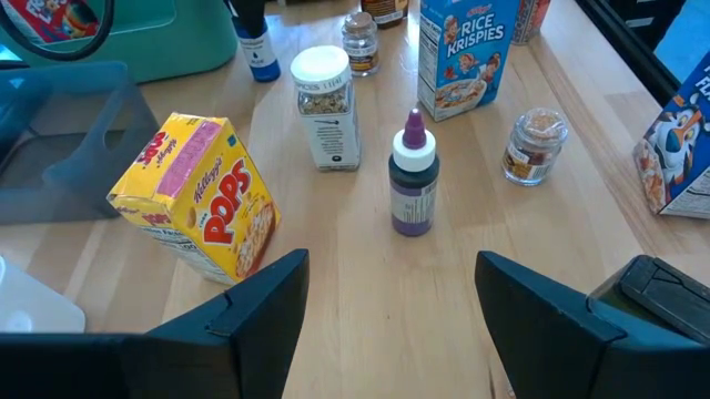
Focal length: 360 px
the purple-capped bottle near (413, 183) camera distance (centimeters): 24
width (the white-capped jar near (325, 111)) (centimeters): 4
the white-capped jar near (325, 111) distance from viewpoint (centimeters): 29
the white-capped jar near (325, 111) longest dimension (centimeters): 11
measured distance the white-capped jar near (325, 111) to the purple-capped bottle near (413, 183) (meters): 0.10
